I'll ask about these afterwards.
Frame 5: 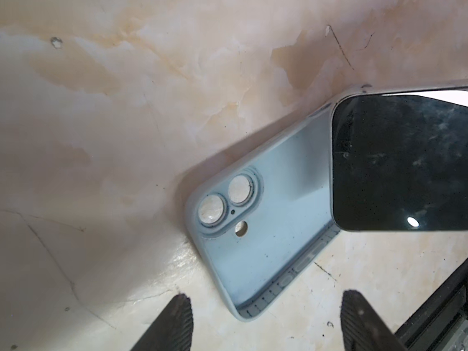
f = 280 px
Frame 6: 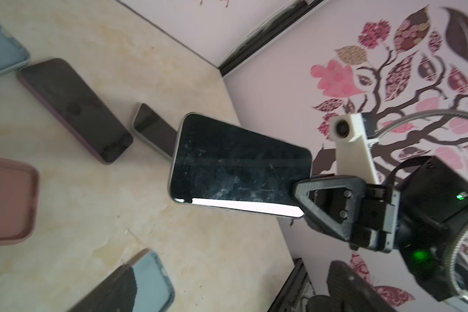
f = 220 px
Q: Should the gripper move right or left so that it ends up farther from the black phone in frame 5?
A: left
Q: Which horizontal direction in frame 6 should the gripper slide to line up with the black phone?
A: left
